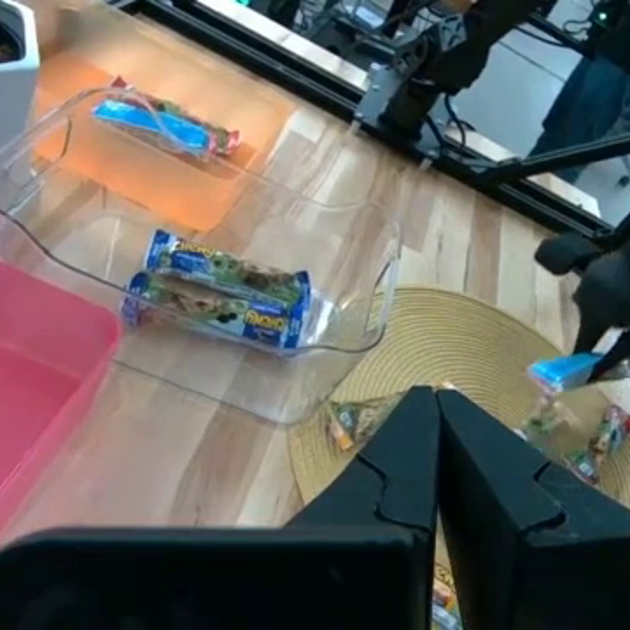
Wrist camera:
Prompt: How deep is the purple-silver bar at (221, 300) relative to the fingertips, in the gripper's pointing direction?
Response: It's 32.0 centimeters.

Prompt: What's the camera depth reading for the blue bar at (567, 371)?
Response: I'd estimate 50.4 centimeters.

Prompt: how far is the blue bar at (567, 371) off the gripper centerline, left or right?
Response: Maybe 14.6 centimeters to the right.

